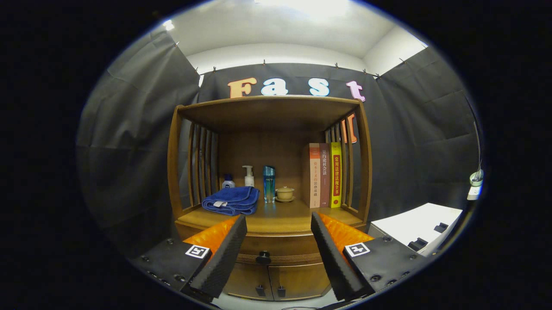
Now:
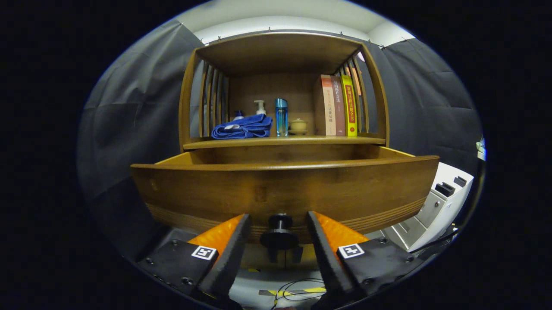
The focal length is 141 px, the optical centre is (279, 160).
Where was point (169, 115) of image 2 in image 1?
[162, 161]
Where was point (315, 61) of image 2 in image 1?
[306, 122]
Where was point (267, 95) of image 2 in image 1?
[255, 158]
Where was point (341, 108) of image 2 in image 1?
[327, 181]
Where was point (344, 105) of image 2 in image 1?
[330, 177]
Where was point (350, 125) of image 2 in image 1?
[334, 198]
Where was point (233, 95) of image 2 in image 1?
[222, 154]
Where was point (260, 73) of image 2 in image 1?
[250, 132]
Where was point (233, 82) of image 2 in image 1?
[222, 139]
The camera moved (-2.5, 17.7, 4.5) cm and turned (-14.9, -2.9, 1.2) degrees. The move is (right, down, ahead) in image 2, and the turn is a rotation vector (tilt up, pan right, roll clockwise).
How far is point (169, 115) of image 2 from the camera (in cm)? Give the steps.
Same point in image 1: (162, 161)
Lens distortion: too large to triangulate
Estimated depth ≈ 66.1 cm
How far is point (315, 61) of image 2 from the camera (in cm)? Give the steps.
Same point in image 1: (306, 122)
Lens distortion: too large to triangulate
Estimated depth ≈ 45.4 cm
